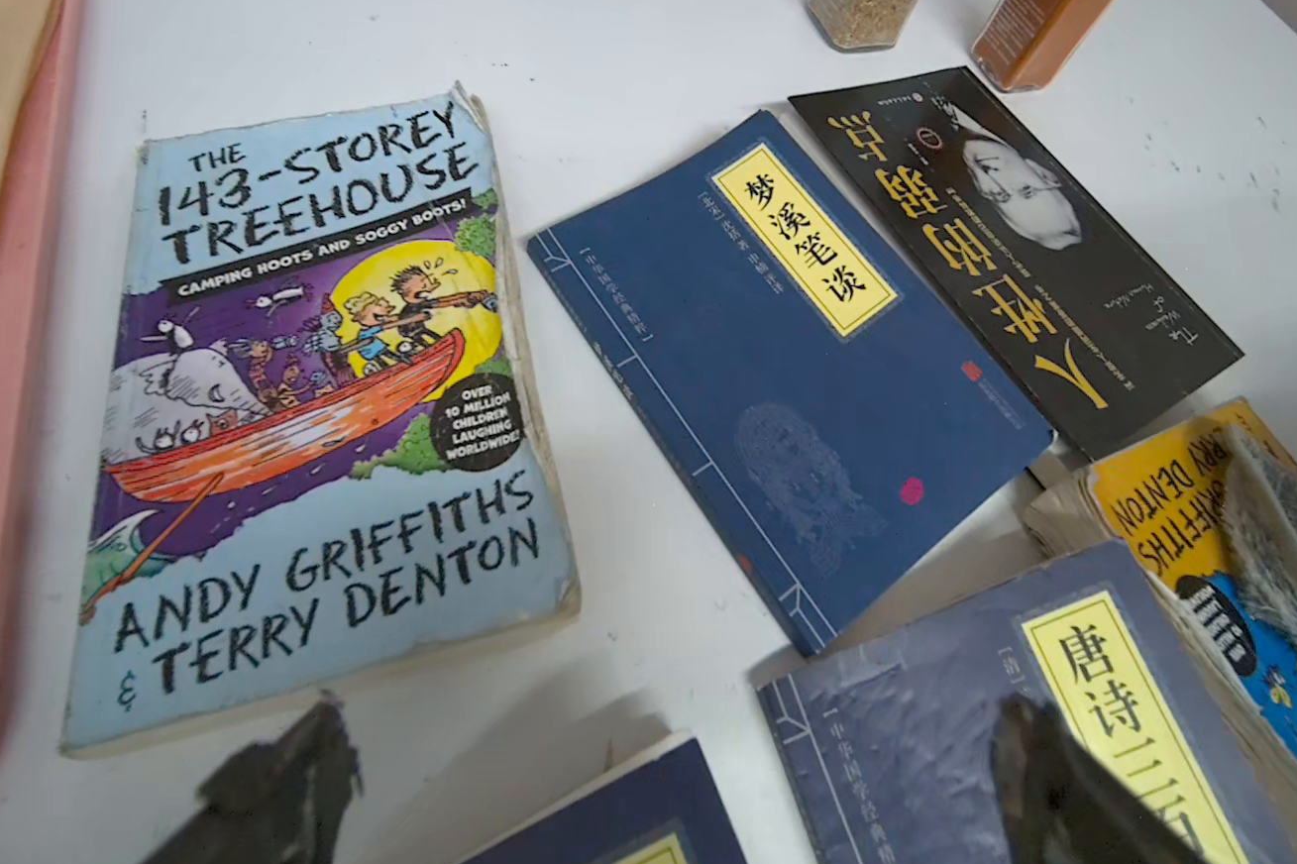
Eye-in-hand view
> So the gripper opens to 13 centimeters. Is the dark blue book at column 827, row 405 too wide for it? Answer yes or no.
yes
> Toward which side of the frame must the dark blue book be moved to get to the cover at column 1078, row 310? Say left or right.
right
